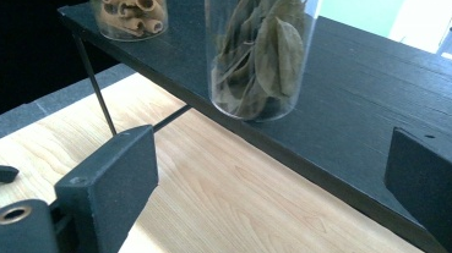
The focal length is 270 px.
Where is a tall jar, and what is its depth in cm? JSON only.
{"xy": [262, 7], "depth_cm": 12.8}
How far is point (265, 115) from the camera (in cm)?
17.1
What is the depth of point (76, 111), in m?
0.47
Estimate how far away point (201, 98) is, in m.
0.19
